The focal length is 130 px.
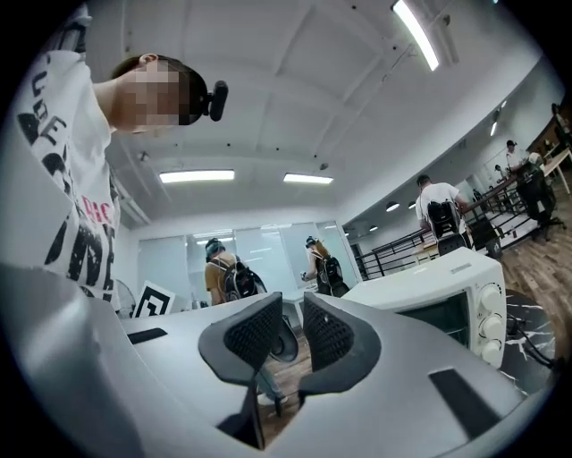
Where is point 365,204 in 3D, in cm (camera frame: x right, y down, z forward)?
(200.4, -65.6, 343.7)

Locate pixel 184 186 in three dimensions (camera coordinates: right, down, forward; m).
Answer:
(-2.467, -0.953, 2.533)

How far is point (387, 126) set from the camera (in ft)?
7.397

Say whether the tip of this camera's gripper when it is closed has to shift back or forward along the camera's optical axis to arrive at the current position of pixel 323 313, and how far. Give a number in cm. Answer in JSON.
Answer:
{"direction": "back", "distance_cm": 3.0}

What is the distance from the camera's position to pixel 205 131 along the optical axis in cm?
192.1

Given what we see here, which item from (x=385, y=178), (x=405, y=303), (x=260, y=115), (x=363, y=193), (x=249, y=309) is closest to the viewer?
(x=249, y=309)

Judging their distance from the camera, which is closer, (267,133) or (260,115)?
(260,115)

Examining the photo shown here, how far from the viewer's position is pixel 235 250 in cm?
285.2

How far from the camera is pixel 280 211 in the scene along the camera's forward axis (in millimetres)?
3692

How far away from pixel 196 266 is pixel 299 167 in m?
3.347

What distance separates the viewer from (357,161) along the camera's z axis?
323.1 centimetres

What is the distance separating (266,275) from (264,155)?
2.655 meters

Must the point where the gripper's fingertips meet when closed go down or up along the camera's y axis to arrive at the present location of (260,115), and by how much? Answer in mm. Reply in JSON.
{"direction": "up", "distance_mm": 2111}

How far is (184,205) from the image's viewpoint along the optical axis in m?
2.795

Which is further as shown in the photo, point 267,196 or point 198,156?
point 267,196

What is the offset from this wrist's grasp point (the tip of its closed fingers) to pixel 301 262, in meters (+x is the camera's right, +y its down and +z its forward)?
(0.229, 0.775, 3.073)

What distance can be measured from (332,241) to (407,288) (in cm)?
383.1

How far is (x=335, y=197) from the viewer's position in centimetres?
430.8

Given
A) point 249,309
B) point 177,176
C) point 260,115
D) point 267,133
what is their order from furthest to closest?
point 267,133 → point 260,115 → point 177,176 → point 249,309

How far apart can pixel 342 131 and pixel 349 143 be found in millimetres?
415

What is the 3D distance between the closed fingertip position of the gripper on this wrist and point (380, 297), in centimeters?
29.5

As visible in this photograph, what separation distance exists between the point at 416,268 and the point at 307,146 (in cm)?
336.2

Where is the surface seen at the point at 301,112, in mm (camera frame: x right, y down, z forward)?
(178, -2250, 2142)

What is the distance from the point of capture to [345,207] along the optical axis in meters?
4.021

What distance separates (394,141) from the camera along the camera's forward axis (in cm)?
236.3

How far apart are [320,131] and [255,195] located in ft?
7.596

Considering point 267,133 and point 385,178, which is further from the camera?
point 385,178
